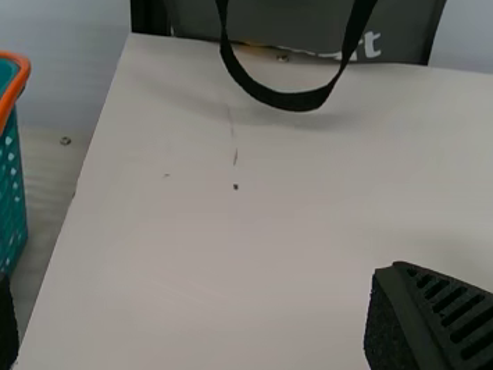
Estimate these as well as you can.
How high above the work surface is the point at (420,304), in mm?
about 232 mm
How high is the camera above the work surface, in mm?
about 315 mm
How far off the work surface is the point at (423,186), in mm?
about 0 mm
